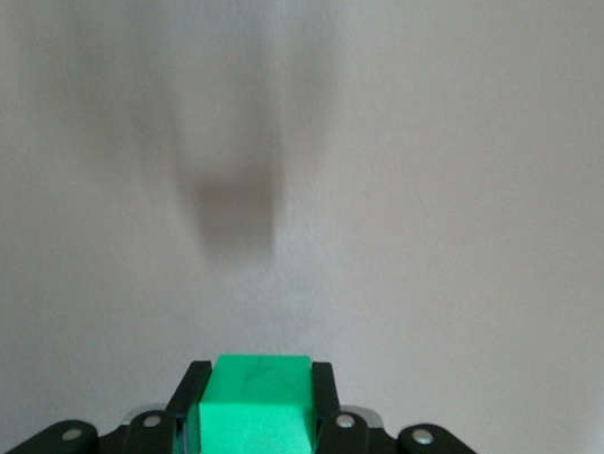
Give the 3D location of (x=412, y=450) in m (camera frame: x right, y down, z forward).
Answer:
(0.027, 0.054, 0.104)

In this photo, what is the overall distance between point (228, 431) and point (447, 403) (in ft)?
0.57

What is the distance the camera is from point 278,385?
13.1 cm

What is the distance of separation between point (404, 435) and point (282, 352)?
126 mm

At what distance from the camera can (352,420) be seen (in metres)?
0.12

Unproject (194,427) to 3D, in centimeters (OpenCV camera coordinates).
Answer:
(-3.2, 6.1, 12.9)

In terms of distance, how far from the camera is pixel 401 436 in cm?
11.1

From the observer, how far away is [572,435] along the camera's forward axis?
0.914 feet

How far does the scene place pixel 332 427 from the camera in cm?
11.3

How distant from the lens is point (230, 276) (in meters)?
0.21

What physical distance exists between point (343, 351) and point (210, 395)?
0.12m

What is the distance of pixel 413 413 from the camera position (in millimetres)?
253

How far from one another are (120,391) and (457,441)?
0.18 meters

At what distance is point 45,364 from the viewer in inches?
8.57

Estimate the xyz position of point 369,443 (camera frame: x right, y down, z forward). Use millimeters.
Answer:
(17, 55, 110)

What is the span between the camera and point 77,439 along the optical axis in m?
0.10

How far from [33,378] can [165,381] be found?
68 mm
